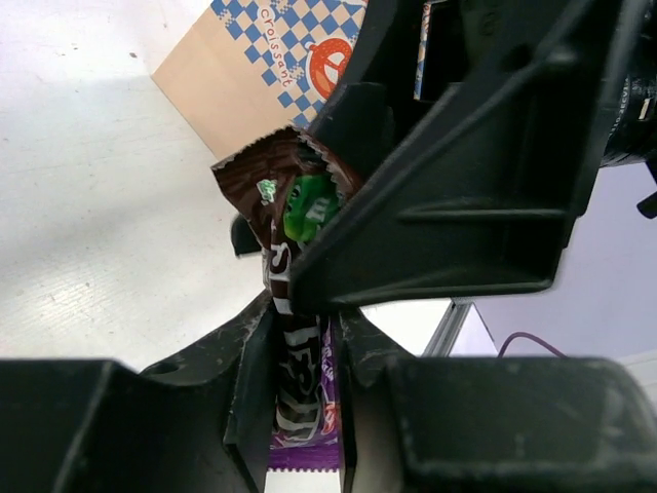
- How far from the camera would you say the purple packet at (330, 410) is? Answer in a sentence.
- The distance from the camera to the purple packet at (330, 410) comes out to 12.7 cm.
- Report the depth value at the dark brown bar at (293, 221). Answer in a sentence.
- The estimated depth of the dark brown bar at (293, 221) from the camera is 11.5 cm.
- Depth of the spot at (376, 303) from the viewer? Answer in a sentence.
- From where the picture was taken, the spot at (376, 303) is about 11.1 cm away.
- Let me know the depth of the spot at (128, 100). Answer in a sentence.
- From the lens, the spot at (128, 100) is about 36.9 cm away.
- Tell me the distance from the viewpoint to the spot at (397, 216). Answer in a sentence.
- The spot at (397, 216) lies at roughly 10.4 cm from the camera.
